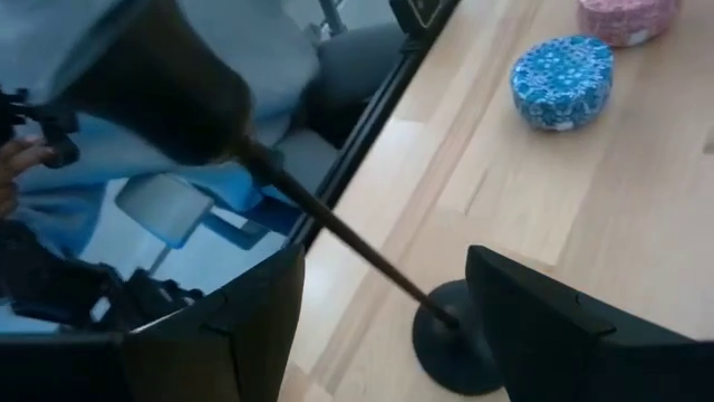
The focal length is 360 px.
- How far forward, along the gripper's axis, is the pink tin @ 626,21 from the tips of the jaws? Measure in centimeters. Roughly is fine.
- The pink tin @ 626,21: 18 cm.
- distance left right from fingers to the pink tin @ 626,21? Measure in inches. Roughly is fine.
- It's 7 in right.
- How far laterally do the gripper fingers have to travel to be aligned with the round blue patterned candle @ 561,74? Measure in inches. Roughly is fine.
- From here, 5 in right.
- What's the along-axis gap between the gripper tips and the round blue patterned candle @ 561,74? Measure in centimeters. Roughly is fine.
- About 16 cm, forward only.
